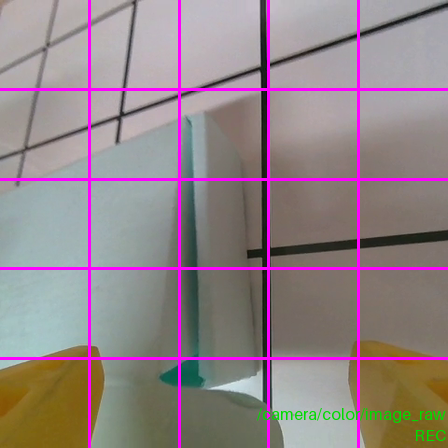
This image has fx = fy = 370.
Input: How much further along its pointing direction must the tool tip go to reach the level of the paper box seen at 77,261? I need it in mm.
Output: 54 millimeters
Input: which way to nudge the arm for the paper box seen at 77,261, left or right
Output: left
